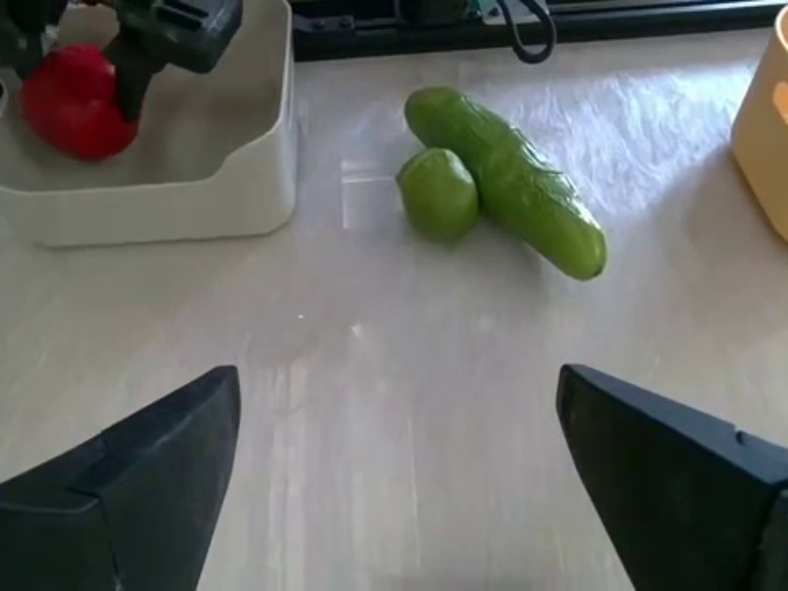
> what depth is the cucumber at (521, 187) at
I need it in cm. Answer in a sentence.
The cucumber at (521, 187) has a depth from the camera of 29.7cm.
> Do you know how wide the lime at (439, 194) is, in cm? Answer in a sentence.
The lime at (439, 194) is roughly 4.2cm across.
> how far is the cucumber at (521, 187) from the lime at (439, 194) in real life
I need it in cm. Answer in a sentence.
Going straight from the lime at (439, 194) to the cucumber at (521, 187) covers 4.6cm.
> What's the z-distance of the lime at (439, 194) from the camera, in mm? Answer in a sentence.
The z-distance from the camera to the lime at (439, 194) is 300mm.
